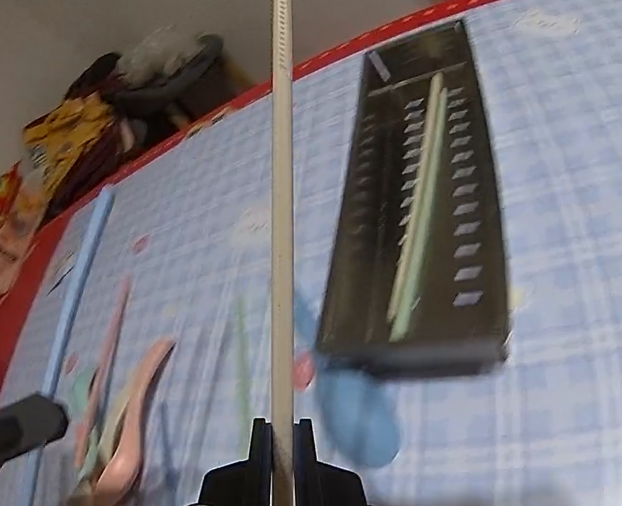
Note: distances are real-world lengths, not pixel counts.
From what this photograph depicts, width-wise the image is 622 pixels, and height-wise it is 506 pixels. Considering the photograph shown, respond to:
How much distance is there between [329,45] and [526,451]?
1262mm

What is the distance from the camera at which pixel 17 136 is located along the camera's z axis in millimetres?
1019

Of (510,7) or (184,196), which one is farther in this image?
(184,196)

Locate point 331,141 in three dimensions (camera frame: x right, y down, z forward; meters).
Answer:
(0.019, -0.101, 0.394)

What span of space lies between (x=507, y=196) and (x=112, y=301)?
0.413 metres

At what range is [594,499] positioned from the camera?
13.9 cm

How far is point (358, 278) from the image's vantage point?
25.5 centimetres

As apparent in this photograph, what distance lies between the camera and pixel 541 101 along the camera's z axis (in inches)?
11.18

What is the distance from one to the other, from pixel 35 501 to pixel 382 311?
40.7 centimetres

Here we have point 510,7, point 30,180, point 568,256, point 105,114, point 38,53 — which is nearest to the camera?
point 568,256

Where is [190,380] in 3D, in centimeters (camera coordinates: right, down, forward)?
(-9.1, 9.6, 31.8)

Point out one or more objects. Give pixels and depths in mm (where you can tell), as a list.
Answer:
- tray [347, 241]: 254 mm
- beige chopstick [282, 183]
- pale green chopstick [420, 212]: 284 mm
- blue spoon [358, 407]: 211 mm

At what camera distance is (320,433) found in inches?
9.25

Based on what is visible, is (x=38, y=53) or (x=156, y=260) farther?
(x=38, y=53)

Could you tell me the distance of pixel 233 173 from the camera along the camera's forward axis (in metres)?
0.463

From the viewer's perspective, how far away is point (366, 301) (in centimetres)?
25.4

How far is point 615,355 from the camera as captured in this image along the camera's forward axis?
0.170 meters

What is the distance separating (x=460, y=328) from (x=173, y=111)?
114.3cm
